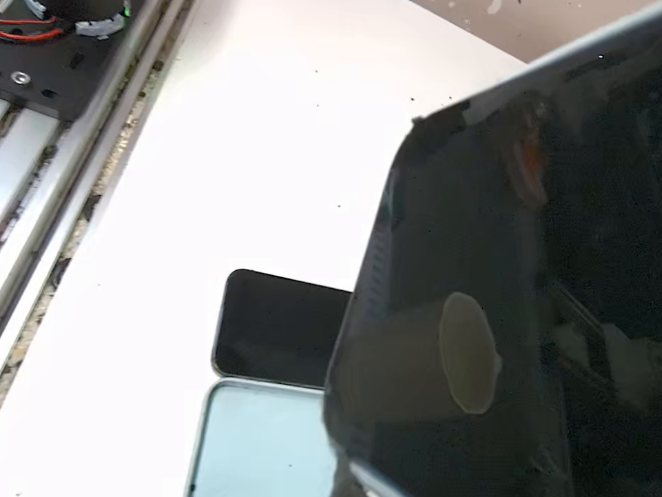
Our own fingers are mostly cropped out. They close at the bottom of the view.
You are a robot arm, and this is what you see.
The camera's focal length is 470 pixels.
forward gap from the gripper tips along the gripper's axis to the phone at (280, 322) ... 20.0 centimetres
side offset from the jaws to the phone at (280, 322) ... left by 6.7 centimetres
